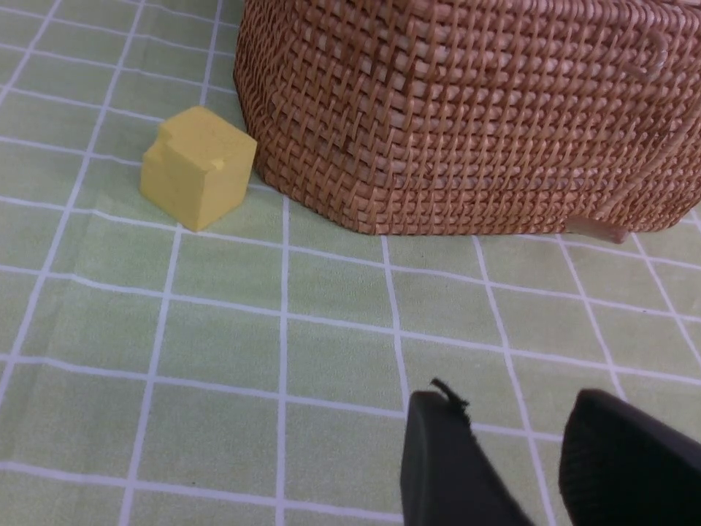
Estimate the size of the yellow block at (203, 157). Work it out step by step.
True size ≈ 4.8 cm
Endpoints: (167, 214), (227, 122)
Size in pixels = √((227 - 167)² + (214 - 122)²) = 110 px
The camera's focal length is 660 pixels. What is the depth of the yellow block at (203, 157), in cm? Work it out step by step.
Depth = focal length × true size / size in pixels = 660 × 4.8 / 110 = 28.8 cm
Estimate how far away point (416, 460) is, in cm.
10.2
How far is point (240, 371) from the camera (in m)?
0.25
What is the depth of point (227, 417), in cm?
23.3
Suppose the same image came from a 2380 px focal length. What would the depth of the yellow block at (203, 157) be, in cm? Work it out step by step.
Depth = focal length × true size / size in pixels = 2380 × 4.8 / 110 = 103.9 cm
